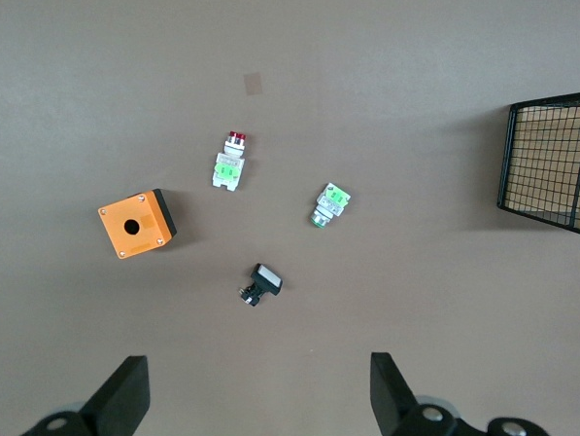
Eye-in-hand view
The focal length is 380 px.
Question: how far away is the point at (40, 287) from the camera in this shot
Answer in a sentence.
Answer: The point at (40, 287) appears at a camera distance of 59.7 centimetres.

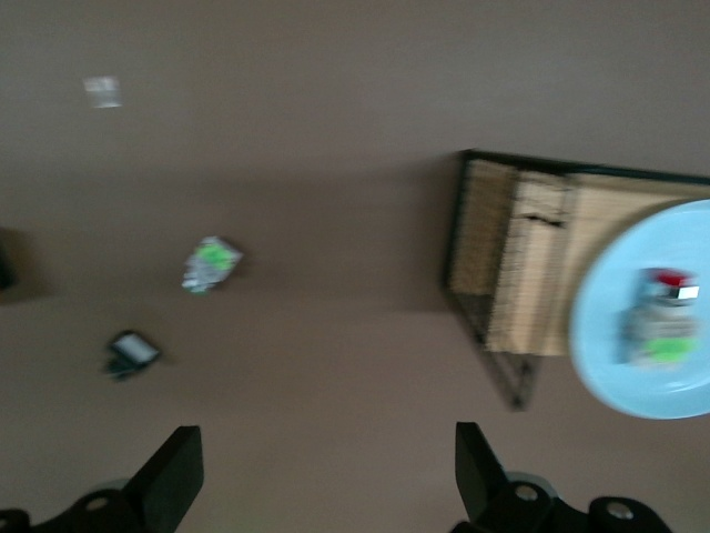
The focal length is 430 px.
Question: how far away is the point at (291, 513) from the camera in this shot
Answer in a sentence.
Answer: The point at (291, 513) appears at a camera distance of 61.4 centimetres.

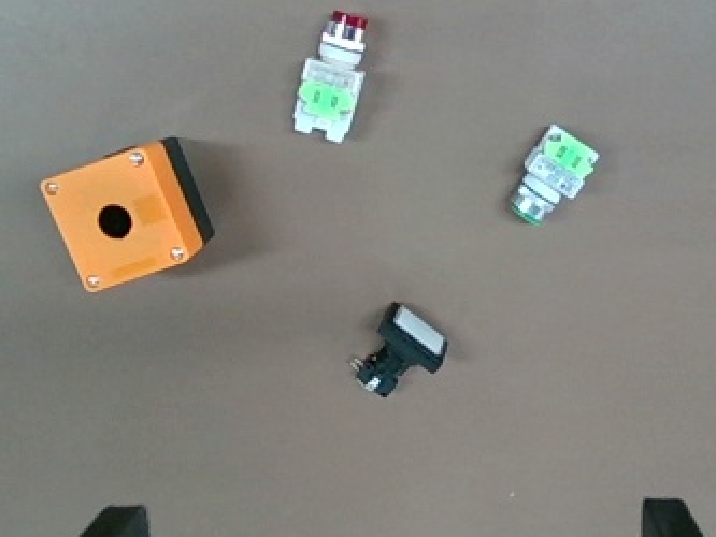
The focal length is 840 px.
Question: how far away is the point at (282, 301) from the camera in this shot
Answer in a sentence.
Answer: The point at (282, 301) appears at a camera distance of 61.0 centimetres.

